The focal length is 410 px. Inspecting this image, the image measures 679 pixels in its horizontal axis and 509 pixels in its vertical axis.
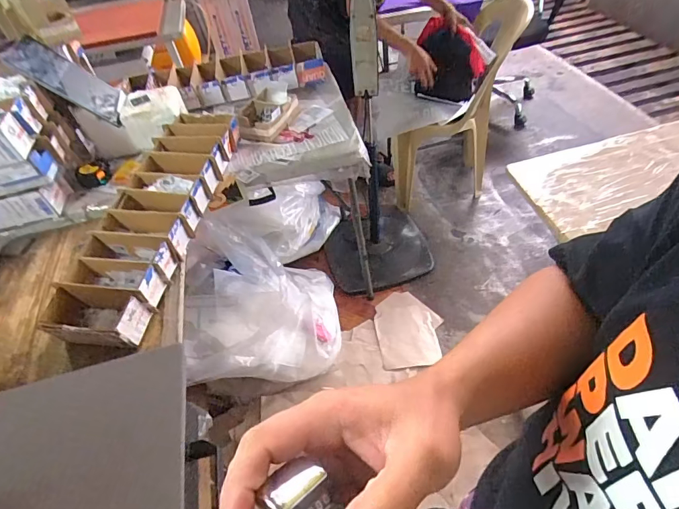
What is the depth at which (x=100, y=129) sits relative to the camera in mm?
1150

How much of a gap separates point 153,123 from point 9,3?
1.415 ft

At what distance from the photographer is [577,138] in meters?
2.400

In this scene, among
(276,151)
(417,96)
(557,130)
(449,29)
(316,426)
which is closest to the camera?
(316,426)

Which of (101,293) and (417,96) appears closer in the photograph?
(101,293)

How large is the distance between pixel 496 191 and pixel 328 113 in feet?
4.071

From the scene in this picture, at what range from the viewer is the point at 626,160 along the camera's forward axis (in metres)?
0.850

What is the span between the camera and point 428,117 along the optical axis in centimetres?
169.3

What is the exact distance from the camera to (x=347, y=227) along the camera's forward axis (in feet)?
6.446

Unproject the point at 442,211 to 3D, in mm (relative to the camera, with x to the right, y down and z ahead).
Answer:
(527, -221, 2078)

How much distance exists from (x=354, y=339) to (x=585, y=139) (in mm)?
1958

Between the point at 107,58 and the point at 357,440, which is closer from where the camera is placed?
the point at 357,440

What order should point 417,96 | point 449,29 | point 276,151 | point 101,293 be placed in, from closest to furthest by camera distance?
point 101,293, point 276,151, point 449,29, point 417,96

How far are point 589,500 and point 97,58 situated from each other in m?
2.069

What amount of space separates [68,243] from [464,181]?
1.822m

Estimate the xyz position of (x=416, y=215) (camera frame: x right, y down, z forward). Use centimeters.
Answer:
(39.6, -19.8, 209.7)

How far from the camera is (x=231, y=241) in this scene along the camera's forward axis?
52.21 inches

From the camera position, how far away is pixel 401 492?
0.577 feet

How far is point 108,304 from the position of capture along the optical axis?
2.723 feet

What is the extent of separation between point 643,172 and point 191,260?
4.198ft

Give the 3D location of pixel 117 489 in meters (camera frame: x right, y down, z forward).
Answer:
(-0.267, 0.285, 0.518)

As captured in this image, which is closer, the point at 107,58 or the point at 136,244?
the point at 136,244

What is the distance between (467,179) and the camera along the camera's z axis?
2.213 m
